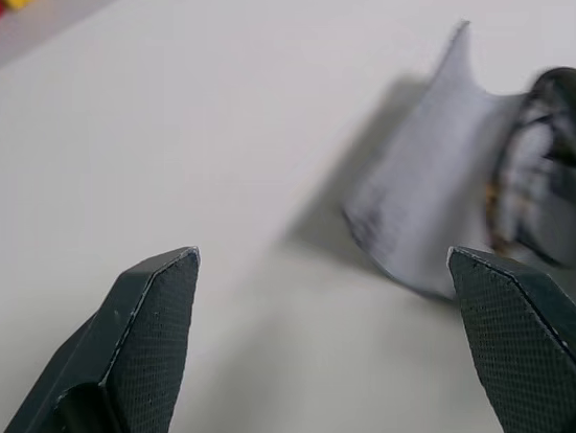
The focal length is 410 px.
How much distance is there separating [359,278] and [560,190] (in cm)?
10.4

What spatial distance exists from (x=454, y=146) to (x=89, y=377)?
215 mm

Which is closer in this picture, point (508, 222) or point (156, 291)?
point (156, 291)

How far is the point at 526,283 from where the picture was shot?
0.239 feet

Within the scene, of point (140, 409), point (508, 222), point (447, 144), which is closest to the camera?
point (140, 409)

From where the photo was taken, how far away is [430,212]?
8.16 inches

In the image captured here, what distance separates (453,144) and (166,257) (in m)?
0.186

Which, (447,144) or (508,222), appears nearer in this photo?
(508,222)

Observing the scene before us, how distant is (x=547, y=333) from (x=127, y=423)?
0.066 metres

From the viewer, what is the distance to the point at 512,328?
0.240ft

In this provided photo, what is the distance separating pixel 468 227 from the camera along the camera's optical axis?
20.2 cm

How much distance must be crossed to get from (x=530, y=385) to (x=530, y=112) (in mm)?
187

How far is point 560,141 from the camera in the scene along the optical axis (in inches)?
7.92

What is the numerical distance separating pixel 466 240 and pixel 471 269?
114mm

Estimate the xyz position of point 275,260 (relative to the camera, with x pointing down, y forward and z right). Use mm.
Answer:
(21, 194, -6)

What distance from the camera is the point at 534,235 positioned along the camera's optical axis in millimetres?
186

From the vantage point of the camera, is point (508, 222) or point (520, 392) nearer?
point (520, 392)

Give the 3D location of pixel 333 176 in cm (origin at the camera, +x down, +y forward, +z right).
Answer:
(-2.1, 22.3, 2.5)

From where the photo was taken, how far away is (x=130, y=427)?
0.200ft

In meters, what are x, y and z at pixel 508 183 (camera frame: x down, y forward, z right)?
(-0.016, 0.201, 0.108)

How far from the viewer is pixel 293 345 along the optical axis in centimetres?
16.2

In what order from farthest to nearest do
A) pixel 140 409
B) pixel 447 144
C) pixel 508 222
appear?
pixel 447 144
pixel 508 222
pixel 140 409

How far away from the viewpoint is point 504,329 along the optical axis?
7.6cm
